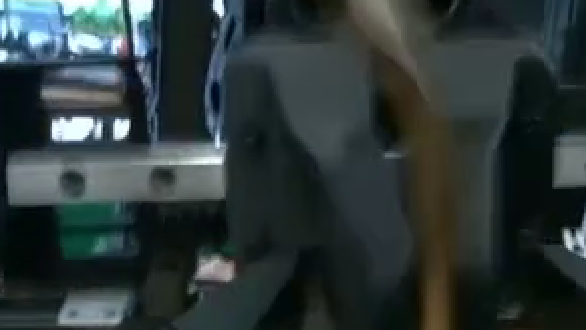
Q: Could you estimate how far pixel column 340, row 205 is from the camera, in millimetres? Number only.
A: 99
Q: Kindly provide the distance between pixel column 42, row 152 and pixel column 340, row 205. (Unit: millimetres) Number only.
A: 88
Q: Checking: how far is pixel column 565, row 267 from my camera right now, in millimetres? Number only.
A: 91
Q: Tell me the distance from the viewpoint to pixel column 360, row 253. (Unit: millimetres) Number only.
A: 88
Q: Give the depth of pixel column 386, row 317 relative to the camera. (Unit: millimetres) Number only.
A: 79
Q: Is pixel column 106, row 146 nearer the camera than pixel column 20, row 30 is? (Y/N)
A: Y
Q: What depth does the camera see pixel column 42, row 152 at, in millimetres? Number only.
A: 157
